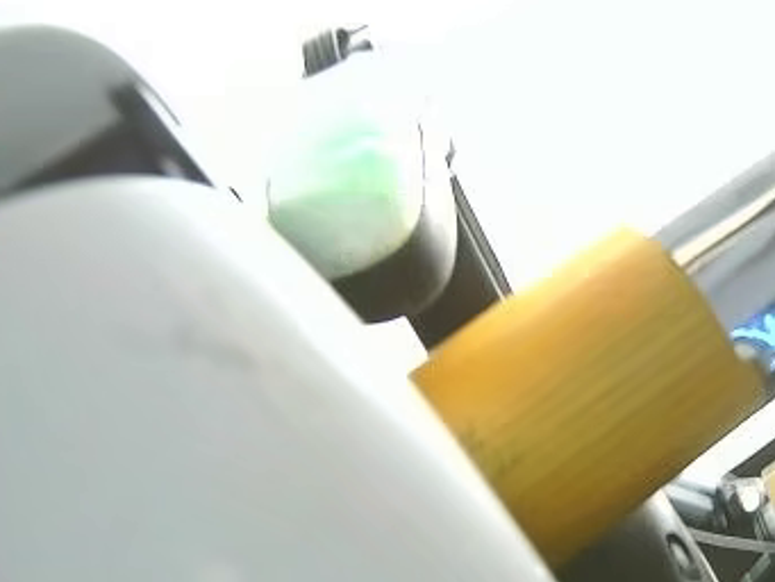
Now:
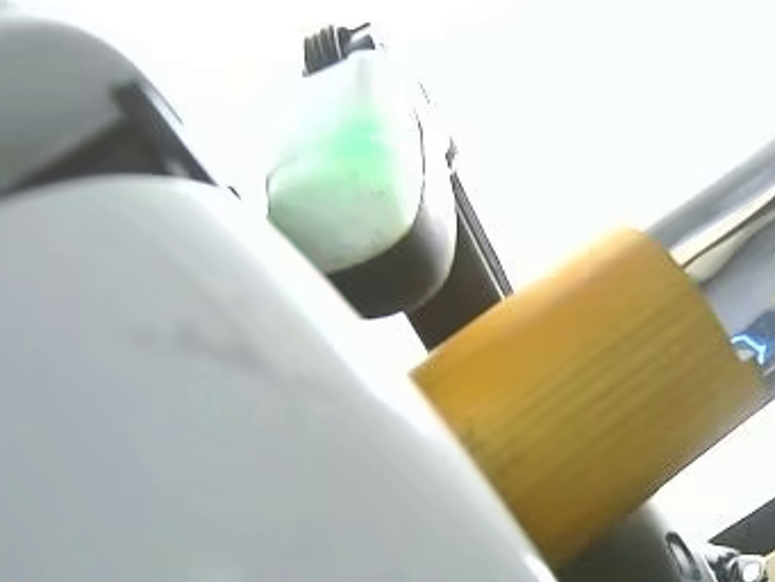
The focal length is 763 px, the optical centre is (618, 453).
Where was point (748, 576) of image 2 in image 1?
[748, 504]
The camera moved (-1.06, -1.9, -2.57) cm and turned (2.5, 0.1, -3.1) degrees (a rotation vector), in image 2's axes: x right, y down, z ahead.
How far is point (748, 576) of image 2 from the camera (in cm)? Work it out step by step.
In image 1: (748, 504)
Lens distortion: small
Without the rotation = (748, 504) rotated by (-2.5, -0.1, 3.1) degrees = (743, 544)
Shift in y = 544 − 576 = -32 px
Pixels from centre = 544 − 453 = 91 px
Depth = (focal length × move down − pixels from centre × move ahead) ÷ shift = (763 × (-1.9) − 91 × (-2.57)) ÷ (-32) = (-1449.7 − (-233.87)) ÷ (-32) = -1215.83 ÷ (-32) = 38.0 cm
